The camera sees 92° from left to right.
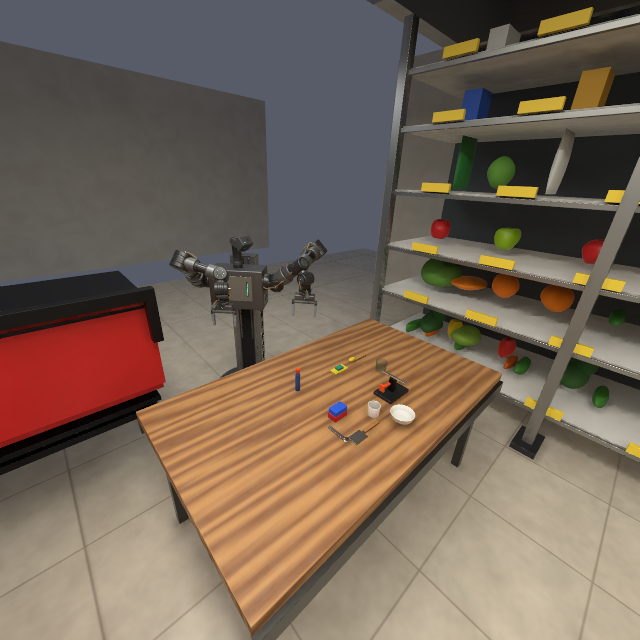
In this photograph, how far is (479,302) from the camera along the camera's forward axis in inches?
105.30

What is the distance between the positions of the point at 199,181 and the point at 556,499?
296.77 inches

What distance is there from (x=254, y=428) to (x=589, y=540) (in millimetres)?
1952

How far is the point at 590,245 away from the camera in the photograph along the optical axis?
200.9cm

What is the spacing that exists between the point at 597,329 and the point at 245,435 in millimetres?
2570

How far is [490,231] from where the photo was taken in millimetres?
2992

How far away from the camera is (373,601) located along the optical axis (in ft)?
4.617

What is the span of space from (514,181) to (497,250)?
67.2 cm

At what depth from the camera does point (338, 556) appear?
942 mm

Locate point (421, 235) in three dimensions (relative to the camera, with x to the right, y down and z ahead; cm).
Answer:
(160.1, -133.3, 483.4)

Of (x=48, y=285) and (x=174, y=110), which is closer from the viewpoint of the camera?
(x=48, y=285)

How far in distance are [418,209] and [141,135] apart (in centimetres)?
526.5

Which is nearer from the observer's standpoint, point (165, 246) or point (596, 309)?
point (596, 309)

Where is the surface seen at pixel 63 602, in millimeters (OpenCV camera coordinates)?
(-1140, 1255, 1362)

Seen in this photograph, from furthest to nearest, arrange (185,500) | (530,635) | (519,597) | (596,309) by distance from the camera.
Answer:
(596,309), (519,597), (530,635), (185,500)

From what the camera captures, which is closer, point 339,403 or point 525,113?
point 339,403

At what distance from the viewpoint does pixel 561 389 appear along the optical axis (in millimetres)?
2400

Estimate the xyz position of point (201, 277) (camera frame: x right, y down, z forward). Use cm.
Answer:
(-75.6, -27.1, 195.6)

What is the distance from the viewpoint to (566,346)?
1924 mm

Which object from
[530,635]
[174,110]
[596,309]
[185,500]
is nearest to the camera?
[185,500]

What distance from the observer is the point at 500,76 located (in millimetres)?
2221

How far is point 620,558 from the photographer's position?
1.613m

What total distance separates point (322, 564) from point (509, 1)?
350.9 centimetres
